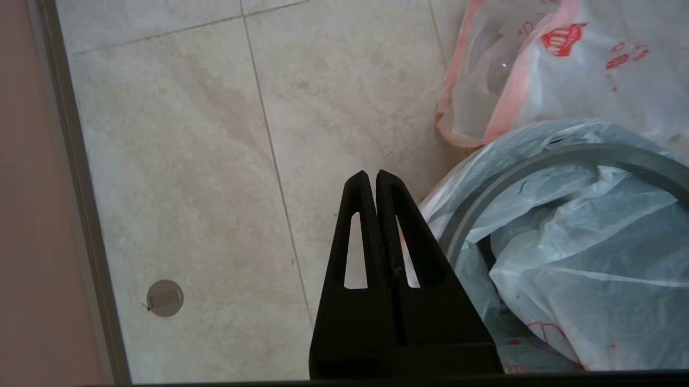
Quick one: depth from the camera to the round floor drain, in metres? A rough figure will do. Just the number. 0.58
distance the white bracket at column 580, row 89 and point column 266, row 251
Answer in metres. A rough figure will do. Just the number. Not in this picture.
